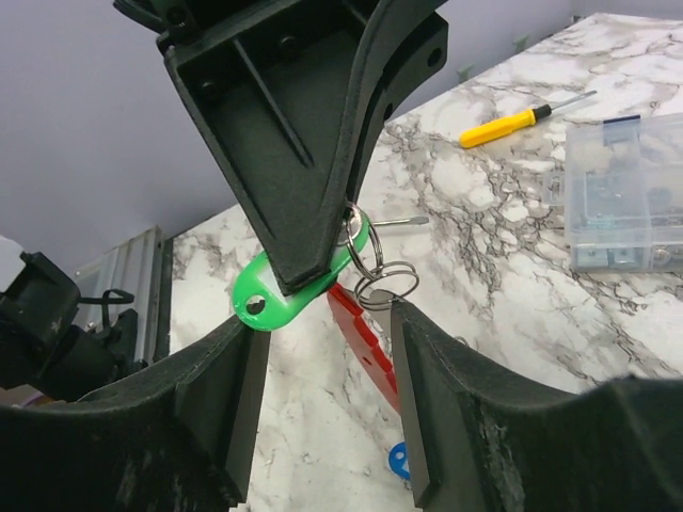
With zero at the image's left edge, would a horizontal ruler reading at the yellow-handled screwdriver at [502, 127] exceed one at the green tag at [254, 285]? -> yes
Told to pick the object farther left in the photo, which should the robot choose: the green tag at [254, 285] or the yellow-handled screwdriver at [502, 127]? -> the green tag
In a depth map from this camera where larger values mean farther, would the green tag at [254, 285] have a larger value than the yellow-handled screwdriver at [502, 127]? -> no
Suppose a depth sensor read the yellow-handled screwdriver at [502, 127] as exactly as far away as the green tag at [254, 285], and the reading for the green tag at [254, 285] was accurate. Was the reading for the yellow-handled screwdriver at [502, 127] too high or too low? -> too low
